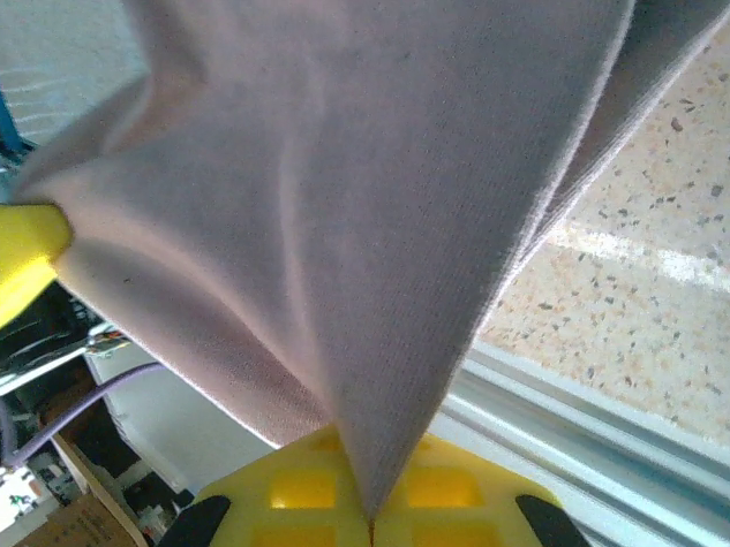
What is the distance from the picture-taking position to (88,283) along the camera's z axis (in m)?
0.173

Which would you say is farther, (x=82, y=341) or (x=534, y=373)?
(x=82, y=341)

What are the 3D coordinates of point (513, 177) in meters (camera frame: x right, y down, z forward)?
(0.033, -0.021, 0.099)

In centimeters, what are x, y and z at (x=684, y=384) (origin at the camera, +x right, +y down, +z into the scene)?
(11.5, 4.0, 16.1)

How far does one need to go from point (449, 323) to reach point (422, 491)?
0.106 feet

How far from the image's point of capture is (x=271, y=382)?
0.427ft

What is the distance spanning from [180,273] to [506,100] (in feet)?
0.393

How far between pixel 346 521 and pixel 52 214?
18.0 centimetres

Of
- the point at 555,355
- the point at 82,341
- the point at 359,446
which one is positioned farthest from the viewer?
the point at 82,341

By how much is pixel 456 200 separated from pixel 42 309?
1.168 ft

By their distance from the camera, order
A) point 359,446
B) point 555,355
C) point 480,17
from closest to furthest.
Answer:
point 359,446
point 480,17
point 555,355

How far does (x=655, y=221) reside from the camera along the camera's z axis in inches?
5.69

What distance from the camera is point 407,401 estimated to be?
0.277 ft

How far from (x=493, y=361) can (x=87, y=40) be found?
1.126 feet

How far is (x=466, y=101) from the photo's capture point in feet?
0.377

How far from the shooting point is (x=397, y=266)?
0.340 feet

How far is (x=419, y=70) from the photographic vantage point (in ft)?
0.424

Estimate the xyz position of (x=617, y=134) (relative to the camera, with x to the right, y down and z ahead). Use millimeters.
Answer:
(68, -37, 121)

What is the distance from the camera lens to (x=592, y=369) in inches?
7.15

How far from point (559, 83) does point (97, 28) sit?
1.049 ft

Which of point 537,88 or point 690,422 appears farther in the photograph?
point 690,422

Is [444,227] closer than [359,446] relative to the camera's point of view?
No

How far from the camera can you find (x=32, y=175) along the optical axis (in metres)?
0.194
